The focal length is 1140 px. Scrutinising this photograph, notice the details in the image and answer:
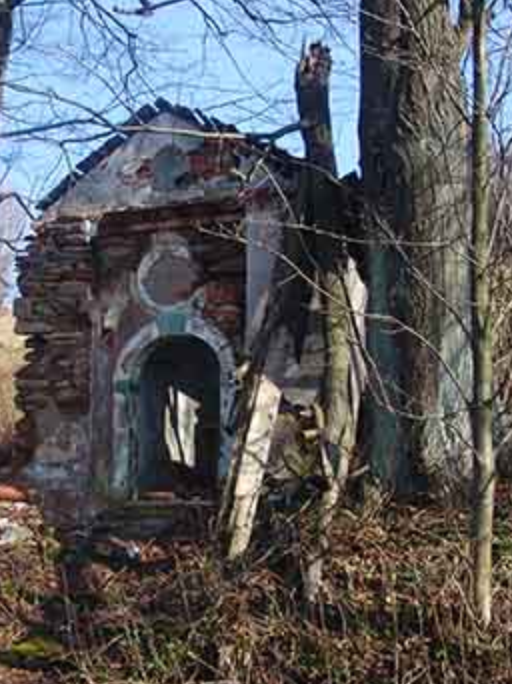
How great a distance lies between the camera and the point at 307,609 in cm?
558

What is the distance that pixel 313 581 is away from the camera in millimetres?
5638

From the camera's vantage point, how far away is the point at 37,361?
34.0 ft

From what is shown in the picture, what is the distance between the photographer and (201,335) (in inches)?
388

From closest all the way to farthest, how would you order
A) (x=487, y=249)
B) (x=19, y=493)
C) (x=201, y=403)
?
(x=487, y=249) → (x=19, y=493) → (x=201, y=403)

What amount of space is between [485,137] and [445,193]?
1.41 metres

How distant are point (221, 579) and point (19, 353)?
54.2 ft

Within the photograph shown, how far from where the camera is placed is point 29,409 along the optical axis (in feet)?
33.8

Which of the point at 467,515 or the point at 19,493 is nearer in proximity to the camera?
the point at 467,515

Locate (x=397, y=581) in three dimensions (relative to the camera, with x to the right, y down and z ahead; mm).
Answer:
(663, 1130, 5526)

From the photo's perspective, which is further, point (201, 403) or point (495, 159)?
point (201, 403)

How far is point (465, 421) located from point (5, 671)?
112 inches

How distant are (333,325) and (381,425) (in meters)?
0.74

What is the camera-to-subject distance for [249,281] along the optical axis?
9512mm

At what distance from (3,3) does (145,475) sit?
14.7 ft

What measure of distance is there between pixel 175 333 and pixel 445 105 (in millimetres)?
4191

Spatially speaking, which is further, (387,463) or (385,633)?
(387,463)

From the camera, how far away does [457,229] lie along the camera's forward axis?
619cm

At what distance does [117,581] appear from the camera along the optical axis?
6592mm

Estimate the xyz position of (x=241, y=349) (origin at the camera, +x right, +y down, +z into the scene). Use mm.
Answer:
(-132, 56, 9717)

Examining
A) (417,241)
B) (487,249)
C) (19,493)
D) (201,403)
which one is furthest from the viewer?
(201,403)

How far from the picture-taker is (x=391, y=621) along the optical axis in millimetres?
5350

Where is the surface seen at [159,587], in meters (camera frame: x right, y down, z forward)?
(-0.53, 1.33, 6.26)
